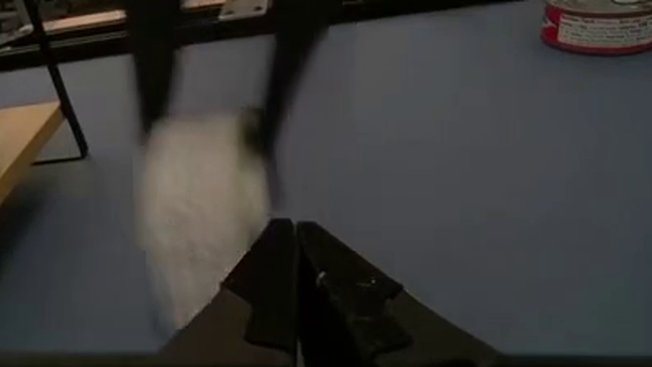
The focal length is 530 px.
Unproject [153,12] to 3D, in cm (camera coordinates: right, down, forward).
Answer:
(-5.3, -5.2, 15.4)

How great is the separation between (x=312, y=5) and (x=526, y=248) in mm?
167

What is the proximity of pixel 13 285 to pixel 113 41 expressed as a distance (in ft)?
1.143

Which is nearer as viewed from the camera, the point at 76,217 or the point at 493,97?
the point at 76,217

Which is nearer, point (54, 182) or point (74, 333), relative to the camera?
point (74, 333)

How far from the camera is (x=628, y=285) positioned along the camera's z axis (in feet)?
0.787

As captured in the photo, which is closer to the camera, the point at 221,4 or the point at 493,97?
the point at 493,97

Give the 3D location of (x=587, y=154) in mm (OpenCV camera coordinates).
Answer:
(144, -17, 316)

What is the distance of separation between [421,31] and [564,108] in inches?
6.86

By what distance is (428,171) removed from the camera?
0.316 meters

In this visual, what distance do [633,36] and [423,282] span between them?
0.902 feet

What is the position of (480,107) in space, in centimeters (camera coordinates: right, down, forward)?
(10.2, -5.1, 37.0)

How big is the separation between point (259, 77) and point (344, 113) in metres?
0.103

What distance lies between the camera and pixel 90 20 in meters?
0.606

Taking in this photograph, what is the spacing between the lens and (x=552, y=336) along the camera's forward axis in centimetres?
22.2

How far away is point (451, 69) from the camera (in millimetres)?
422

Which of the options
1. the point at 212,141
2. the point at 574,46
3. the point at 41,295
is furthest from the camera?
the point at 574,46

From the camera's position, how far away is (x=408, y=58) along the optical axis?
1.469 ft

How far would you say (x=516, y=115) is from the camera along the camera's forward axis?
358 mm

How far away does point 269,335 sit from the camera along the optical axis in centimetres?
6.2

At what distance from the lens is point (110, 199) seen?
1.058 feet

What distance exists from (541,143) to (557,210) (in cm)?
6.2

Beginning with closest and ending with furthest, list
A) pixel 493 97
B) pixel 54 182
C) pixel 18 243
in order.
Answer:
pixel 18 243 < pixel 54 182 < pixel 493 97
